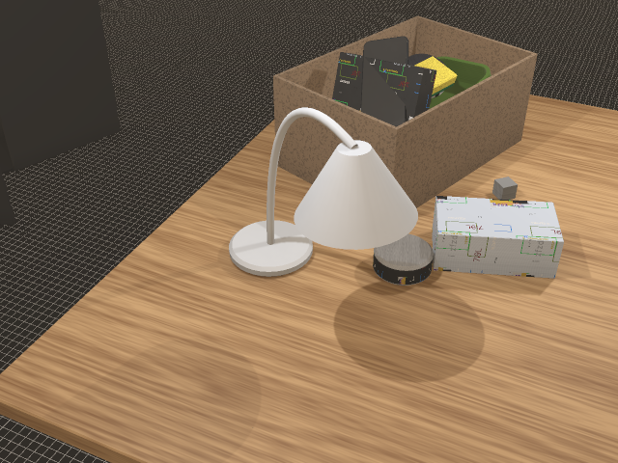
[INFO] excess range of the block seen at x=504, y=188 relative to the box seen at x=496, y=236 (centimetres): 17.4
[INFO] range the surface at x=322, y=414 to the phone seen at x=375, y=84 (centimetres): 56.2
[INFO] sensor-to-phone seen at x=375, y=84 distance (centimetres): 120.0
